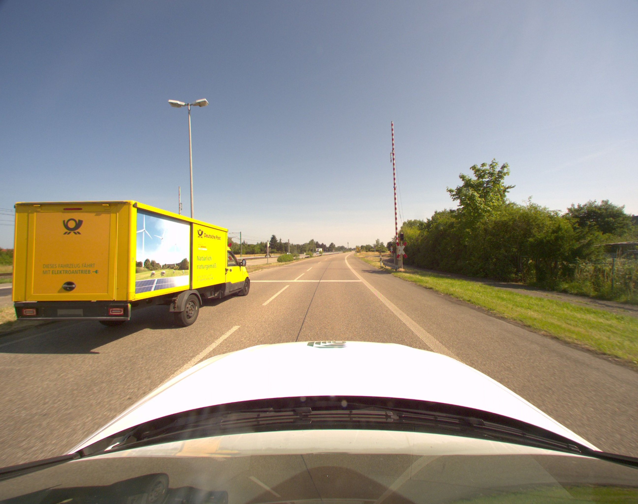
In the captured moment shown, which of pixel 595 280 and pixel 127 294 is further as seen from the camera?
pixel 595 280

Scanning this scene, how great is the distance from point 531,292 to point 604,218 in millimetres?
47862

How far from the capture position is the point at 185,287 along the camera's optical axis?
478 cm

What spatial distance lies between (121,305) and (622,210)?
2458 inches

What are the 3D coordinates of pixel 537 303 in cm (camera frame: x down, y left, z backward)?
(161, -655, -731)

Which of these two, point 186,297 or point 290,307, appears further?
point 290,307

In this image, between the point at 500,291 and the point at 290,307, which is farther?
the point at 500,291

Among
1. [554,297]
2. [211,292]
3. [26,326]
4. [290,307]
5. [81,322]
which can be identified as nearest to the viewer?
[26,326]

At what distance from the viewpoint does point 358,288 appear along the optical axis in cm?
979

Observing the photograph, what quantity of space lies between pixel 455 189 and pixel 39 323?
61.2ft

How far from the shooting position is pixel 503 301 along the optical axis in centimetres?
759

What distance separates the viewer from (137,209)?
362 cm

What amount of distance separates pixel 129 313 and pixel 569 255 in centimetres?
1549

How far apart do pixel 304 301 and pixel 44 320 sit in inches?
217

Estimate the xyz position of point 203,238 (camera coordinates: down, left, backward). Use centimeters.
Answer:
(-29, 277, -550)

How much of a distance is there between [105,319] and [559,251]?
15.7 metres

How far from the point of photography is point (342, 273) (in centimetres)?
1643

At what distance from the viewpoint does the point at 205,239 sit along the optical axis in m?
5.54

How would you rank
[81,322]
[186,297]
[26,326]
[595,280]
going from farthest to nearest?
[595,280] → [186,297] → [81,322] → [26,326]

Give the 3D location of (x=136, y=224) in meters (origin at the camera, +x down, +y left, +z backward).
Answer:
(-0.40, 2.89, -3.70)

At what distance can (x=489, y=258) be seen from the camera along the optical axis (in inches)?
606

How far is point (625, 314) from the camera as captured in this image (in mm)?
5925

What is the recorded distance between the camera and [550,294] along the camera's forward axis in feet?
30.7
